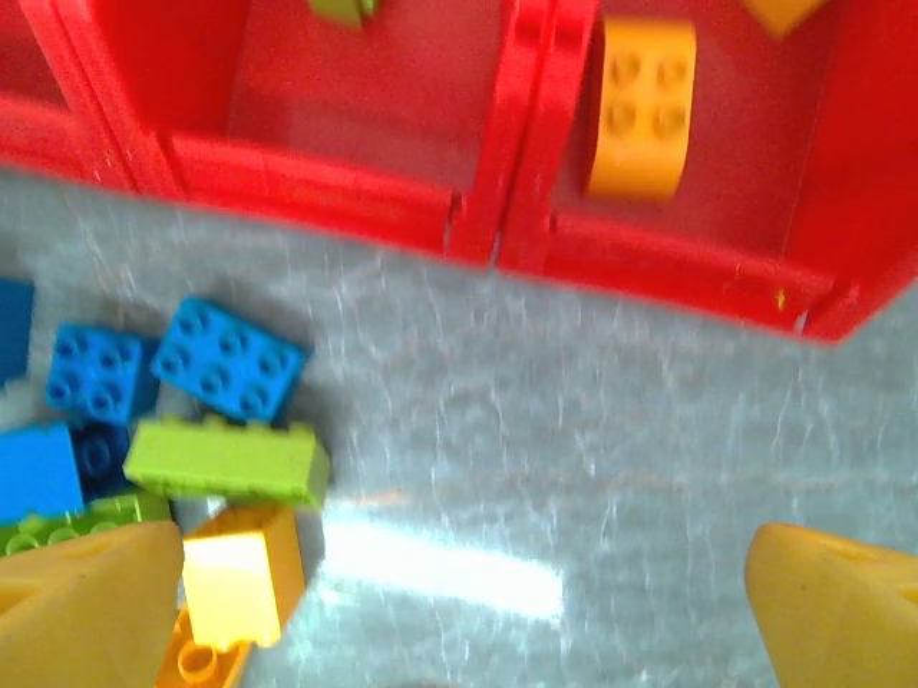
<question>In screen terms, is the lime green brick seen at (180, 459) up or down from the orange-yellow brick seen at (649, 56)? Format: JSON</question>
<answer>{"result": "down"}</answer>
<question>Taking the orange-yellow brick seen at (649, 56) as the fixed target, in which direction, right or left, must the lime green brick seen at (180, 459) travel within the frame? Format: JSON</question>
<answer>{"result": "right"}</answer>
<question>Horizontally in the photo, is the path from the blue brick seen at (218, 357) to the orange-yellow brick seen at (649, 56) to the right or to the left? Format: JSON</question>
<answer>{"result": "right"}</answer>
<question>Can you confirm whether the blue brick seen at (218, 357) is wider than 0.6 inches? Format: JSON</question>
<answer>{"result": true}</answer>
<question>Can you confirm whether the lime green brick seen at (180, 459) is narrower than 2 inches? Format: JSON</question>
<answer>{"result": true}</answer>
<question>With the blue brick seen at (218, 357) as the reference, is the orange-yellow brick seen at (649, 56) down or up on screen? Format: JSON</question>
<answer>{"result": "up"}</answer>
